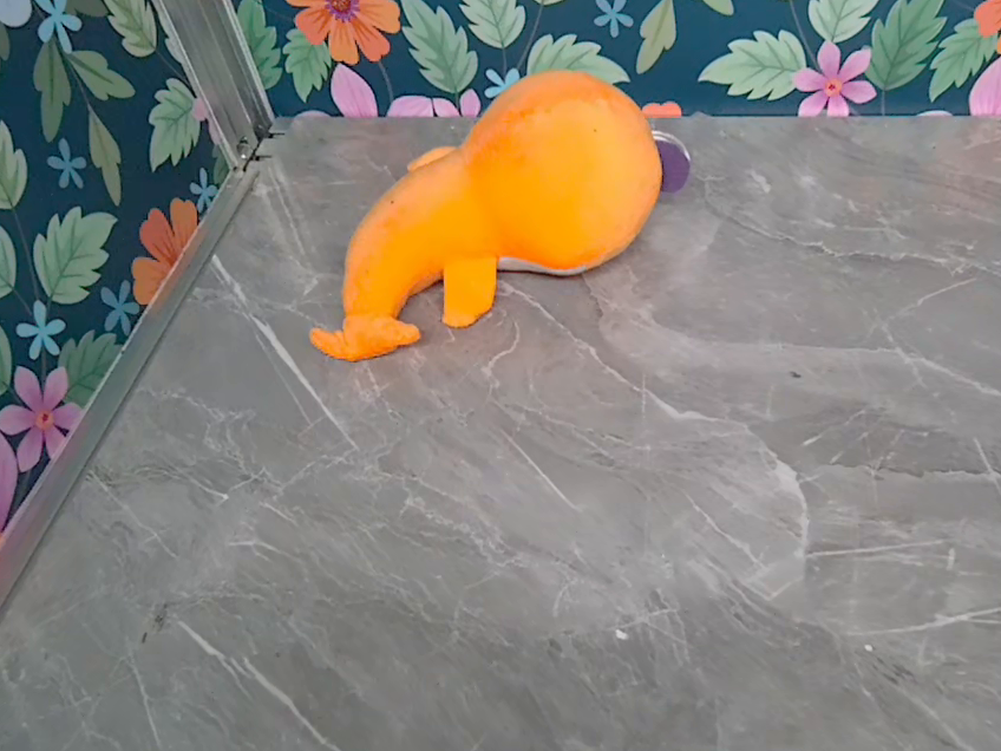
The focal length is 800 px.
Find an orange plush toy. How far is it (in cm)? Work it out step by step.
Pixel: (562, 169)
Edge pixels: (328, 353), (640, 111)
Size in the image = √((640 - 328)² + (353 - 111)²) = 395 px
Real size ≈ 21.9 cm
Distance = focal length · real size / size in the image = 800 · 21.9 / 395 = 44.4 cm
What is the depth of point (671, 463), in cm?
40.6
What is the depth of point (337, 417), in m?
0.439
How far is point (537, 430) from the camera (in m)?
0.425
